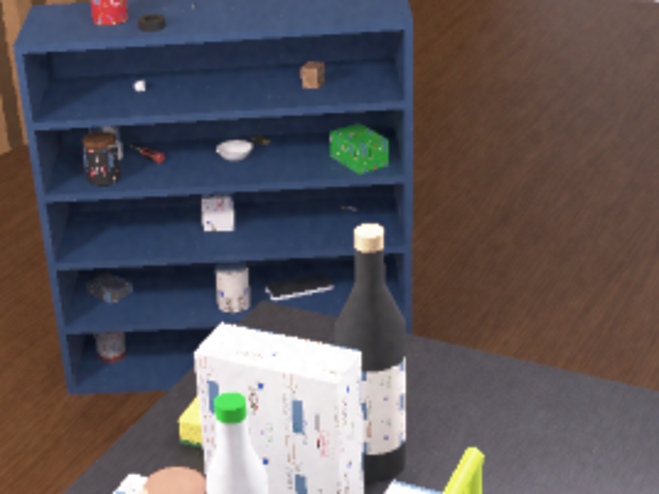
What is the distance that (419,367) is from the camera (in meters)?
1.72

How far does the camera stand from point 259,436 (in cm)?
138.5

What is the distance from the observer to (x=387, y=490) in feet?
4.72

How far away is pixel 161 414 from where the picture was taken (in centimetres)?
164.2

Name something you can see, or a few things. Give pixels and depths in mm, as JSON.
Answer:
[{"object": "bottle", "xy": [382, 357], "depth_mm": 1436}]
